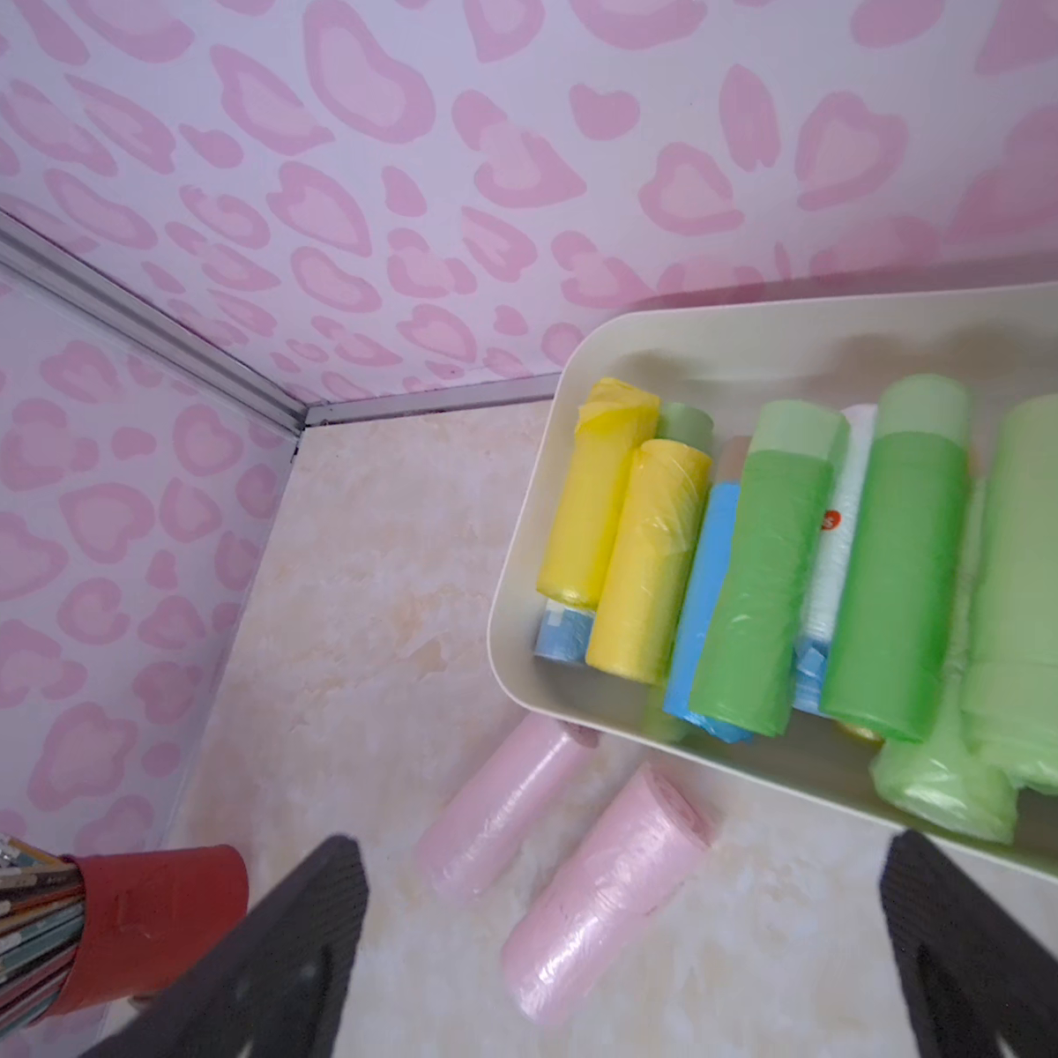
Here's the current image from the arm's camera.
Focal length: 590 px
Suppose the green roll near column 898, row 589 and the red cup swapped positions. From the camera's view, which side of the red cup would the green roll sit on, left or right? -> Left
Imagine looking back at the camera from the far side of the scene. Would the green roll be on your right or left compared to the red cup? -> Left
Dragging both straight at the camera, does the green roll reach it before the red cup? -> Yes
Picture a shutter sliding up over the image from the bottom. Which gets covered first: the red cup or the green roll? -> The red cup
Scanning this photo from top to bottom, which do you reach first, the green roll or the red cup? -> The green roll
